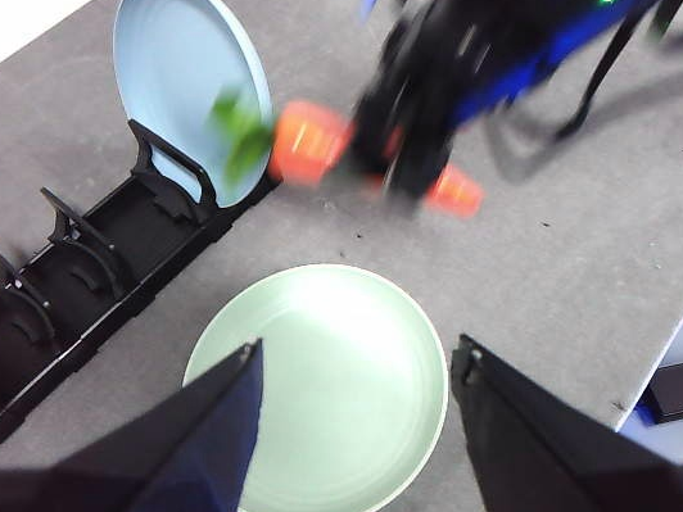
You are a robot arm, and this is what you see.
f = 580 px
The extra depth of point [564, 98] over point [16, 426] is 10 centimetres.
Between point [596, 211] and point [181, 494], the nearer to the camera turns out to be point [181, 494].
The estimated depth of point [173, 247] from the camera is 54 centimetres.
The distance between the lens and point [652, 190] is 51 centimetres.
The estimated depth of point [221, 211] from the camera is 54 centimetres.
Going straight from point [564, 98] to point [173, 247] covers 41 centimetres.
